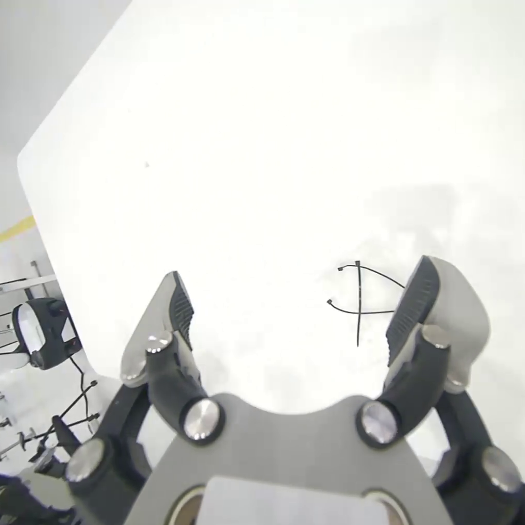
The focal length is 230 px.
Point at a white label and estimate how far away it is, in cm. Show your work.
Position in the image: (241, 513)
Opposite edges: (199, 512), (386, 512)
Apparent span = 386 − 199 = 187 px
Real span ≈ 3.7 cm
Depth = focal length × real span / apparent span = 230 × 3.7 / 187 = 4.6 cm
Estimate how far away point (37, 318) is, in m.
2.122
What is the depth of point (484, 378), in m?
0.204
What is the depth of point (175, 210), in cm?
34.8
